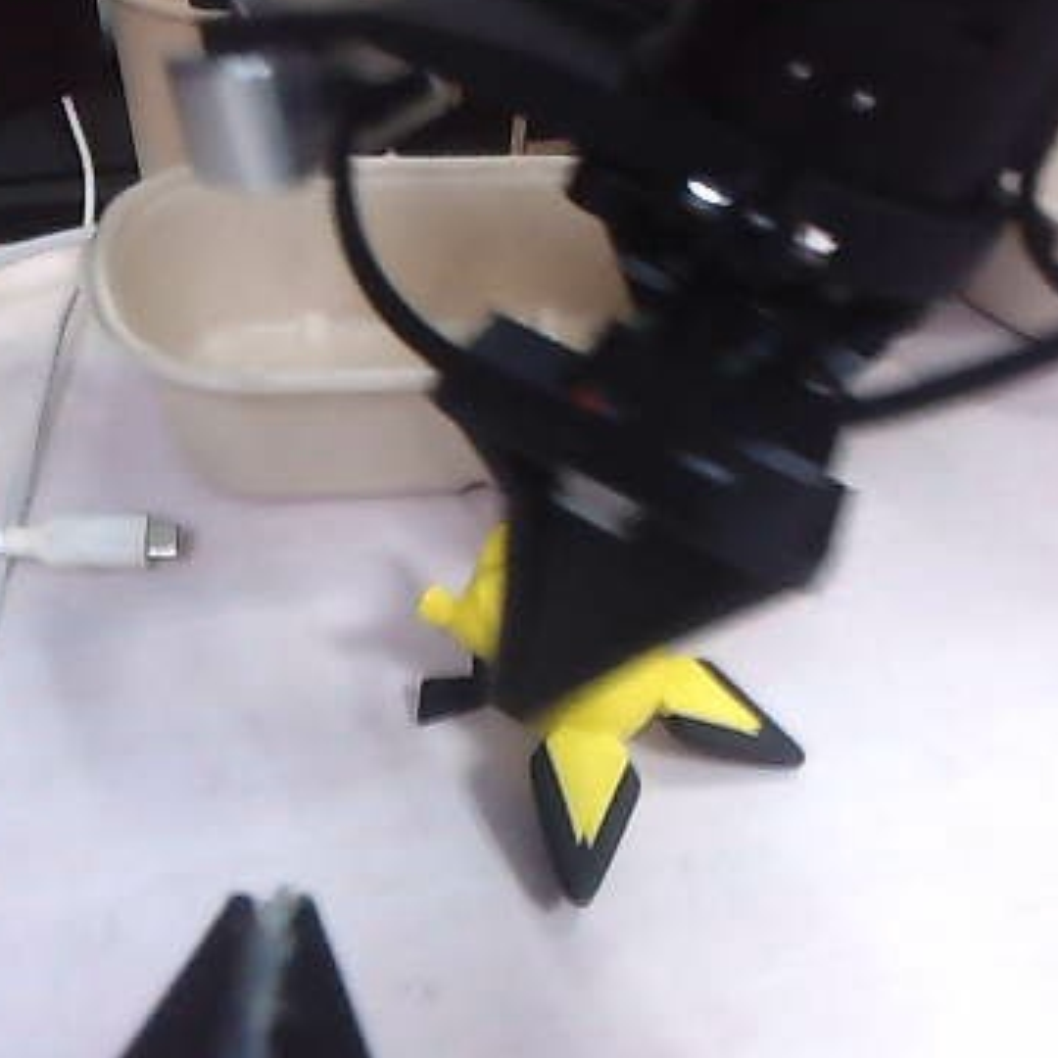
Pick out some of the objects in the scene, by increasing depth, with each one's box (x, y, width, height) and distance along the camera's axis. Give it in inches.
toy figurine: [417, 526, 385, 379], 9.7 in
beige plastic bin: [91, 159, 535, 338], 14.7 in

